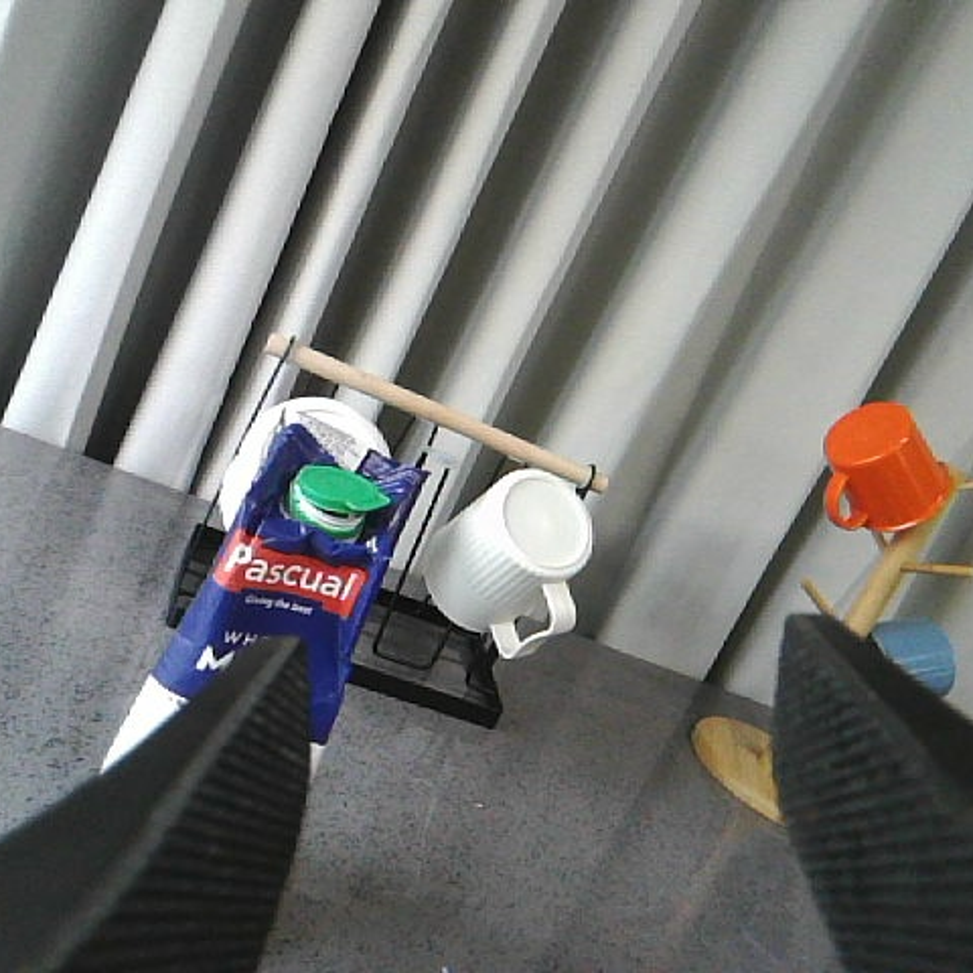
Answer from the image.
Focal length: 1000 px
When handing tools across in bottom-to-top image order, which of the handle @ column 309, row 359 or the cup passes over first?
the cup
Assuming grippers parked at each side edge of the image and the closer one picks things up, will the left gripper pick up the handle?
yes
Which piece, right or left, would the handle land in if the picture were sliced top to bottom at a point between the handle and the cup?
left
